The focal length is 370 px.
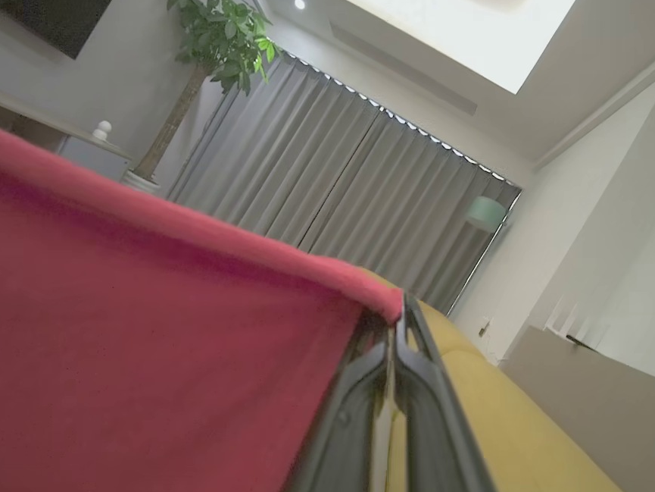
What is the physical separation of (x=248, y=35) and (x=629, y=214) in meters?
2.912

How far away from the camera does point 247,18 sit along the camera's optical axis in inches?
123.42

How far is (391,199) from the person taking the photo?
3.557 m

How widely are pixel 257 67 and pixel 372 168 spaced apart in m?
1.281

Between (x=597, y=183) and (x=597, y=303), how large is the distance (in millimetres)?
577

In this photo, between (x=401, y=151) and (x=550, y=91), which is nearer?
(x=550, y=91)

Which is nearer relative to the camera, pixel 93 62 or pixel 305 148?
pixel 93 62

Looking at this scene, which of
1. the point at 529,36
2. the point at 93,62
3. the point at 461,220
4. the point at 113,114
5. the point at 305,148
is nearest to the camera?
the point at 529,36

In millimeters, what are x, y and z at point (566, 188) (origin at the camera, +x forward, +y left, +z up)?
(2058, -1414, 352)

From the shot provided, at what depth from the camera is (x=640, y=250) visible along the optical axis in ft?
4.566

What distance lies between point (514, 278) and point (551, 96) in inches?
53.69

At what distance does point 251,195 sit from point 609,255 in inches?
123.41

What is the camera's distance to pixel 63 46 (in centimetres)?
240.4

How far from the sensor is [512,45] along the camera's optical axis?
2.372 meters

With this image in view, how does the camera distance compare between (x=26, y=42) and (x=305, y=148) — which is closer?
(x=26, y=42)

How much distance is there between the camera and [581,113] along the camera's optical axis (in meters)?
2.333

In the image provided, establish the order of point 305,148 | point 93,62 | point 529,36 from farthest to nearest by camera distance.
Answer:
point 305,148
point 93,62
point 529,36

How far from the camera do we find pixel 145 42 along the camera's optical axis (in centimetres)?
295.6

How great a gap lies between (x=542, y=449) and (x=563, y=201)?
1829 mm

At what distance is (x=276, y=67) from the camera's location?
391.3 centimetres

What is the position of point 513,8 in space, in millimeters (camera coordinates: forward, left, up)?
(2142, -1091, 1410)

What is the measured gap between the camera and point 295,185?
376.5 centimetres

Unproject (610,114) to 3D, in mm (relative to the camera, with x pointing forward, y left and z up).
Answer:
(1990, -1646, 784)
